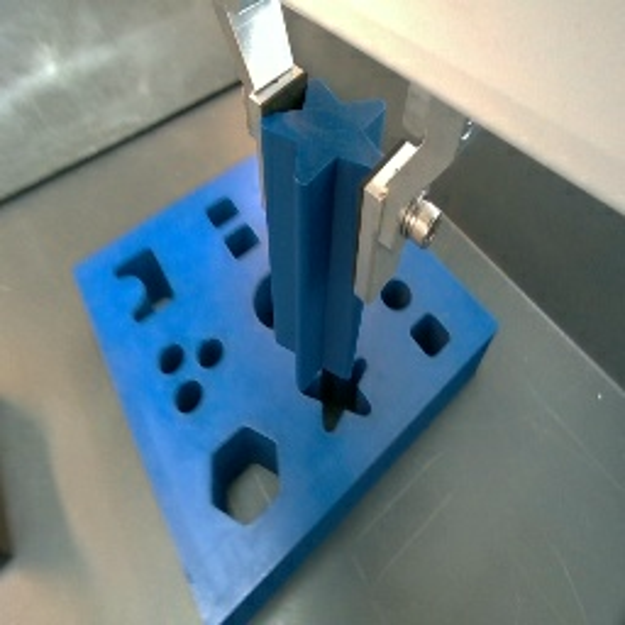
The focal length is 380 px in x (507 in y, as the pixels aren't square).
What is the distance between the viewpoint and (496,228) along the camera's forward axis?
0.34 meters

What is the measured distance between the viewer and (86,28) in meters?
0.42

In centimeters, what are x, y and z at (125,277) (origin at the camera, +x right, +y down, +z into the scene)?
(-14.2, -2.1, 29.9)

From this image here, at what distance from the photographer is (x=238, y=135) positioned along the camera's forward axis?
445mm

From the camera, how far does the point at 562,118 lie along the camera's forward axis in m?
0.07

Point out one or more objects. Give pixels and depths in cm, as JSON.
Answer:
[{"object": "peg", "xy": [306, 257], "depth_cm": 13.0}]

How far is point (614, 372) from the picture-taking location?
0.955ft

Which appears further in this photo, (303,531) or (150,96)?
(150,96)

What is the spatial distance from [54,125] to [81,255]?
0.442 feet

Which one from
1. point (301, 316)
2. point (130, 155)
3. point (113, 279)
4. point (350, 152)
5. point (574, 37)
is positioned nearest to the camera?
point (574, 37)

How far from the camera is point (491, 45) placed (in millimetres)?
72

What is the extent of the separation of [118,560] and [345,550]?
0.15 m

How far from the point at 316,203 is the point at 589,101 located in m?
0.07

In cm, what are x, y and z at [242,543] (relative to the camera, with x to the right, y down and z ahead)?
(-3.3, 9.2, 20.2)

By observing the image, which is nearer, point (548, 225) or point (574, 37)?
point (574, 37)

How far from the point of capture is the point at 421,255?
0.29m

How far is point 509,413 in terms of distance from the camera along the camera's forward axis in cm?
28.4

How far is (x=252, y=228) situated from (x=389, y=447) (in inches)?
6.50
